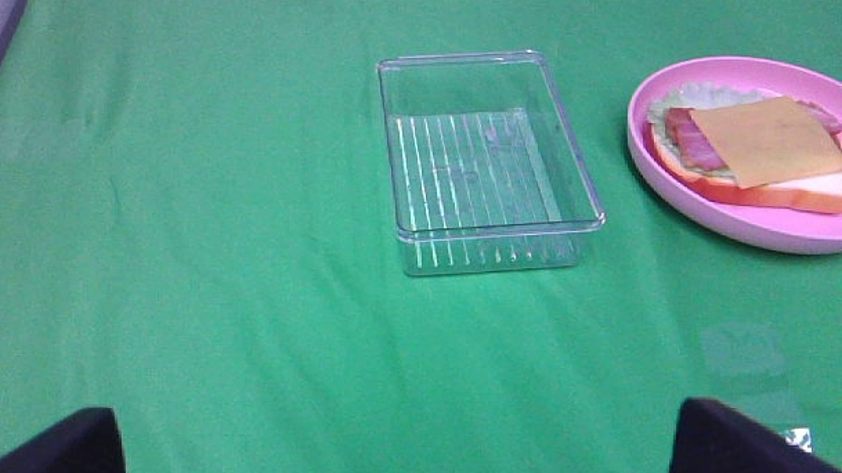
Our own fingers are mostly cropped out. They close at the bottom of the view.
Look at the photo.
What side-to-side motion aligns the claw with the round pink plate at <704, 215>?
21.7 centimeters to the right.
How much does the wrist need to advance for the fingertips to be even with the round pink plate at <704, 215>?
35.2 centimeters more.
